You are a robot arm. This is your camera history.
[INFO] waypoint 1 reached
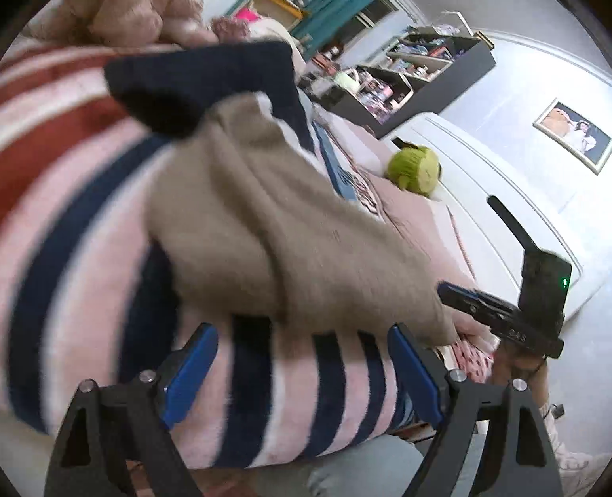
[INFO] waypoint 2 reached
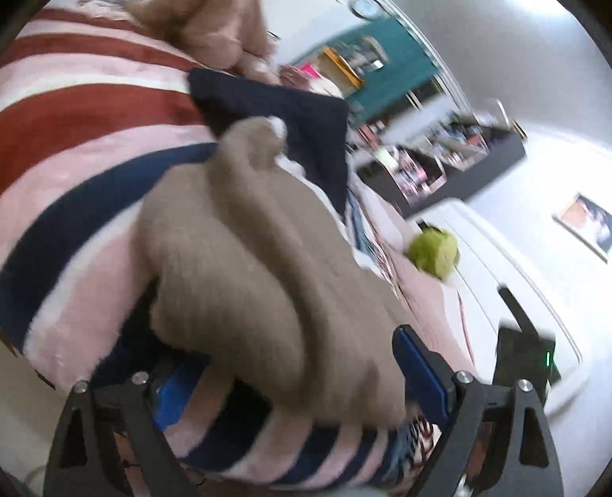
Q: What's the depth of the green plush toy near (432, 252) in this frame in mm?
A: Approximately 860 mm.
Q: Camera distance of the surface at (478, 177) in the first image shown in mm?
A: Approximately 899 mm.
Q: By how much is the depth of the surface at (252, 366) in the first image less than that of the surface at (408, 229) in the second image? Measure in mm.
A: 1136 mm.
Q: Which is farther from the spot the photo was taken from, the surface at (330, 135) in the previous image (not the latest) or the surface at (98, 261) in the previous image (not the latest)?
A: The surface at (330, 135) in the previous image (not the latest).
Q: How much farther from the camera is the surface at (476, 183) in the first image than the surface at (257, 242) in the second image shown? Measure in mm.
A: 780 mm.
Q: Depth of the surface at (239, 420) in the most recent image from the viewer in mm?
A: Approximately 111 mm.
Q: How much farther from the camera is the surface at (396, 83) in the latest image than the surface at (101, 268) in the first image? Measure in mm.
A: 2248 mm.
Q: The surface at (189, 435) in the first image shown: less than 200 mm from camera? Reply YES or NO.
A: YES.
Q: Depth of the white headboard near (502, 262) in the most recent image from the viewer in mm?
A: Approximately 885 mm.
